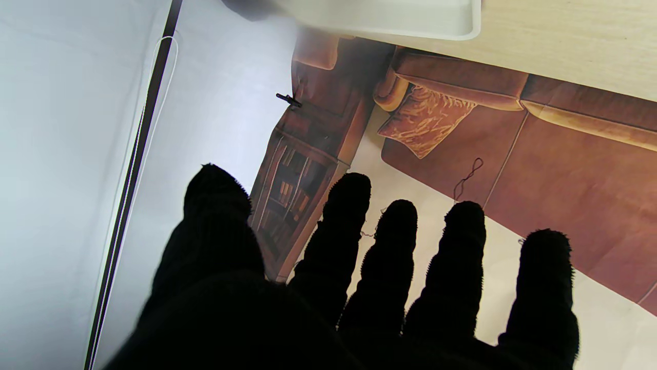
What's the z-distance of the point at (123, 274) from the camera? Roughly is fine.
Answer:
98 centimetres
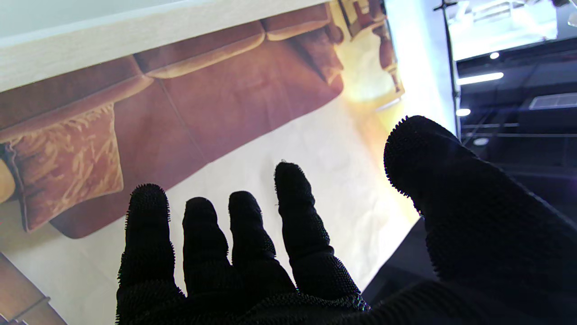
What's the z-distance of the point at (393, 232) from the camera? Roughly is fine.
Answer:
119 centimetres
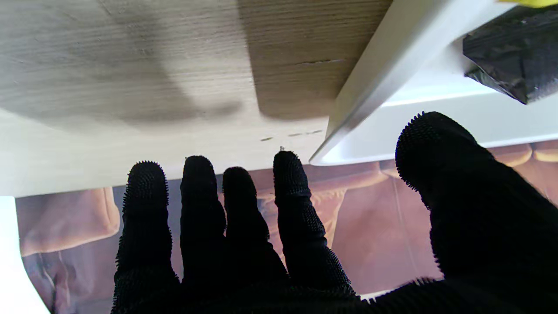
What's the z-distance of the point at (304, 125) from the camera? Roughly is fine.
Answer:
23 centimetres
